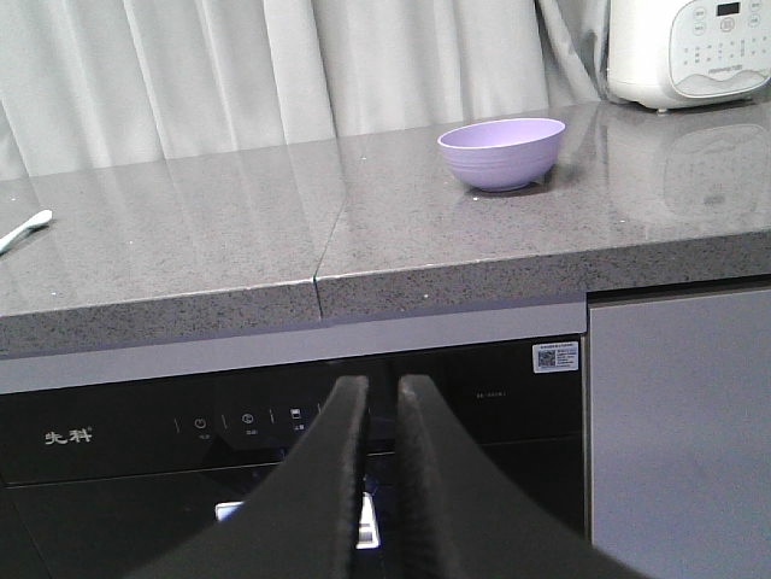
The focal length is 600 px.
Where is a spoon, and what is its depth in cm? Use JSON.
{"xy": [39, 220], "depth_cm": 77.7}
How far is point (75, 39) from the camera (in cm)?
104.1
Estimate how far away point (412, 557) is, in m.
0.088
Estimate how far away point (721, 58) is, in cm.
80.7
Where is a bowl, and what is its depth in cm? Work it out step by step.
Pixel: (494, 156)
Edge pixels: (446, 161), (558, 149)
Span in the image = sqrt((558 - 446)^2 + (161 - 149)^2) = 113 px
Actual span: about 11.4 cm
Depth = focal length * actual span / span in the image = 600 * 11.4 / 113 = 60.5 cm
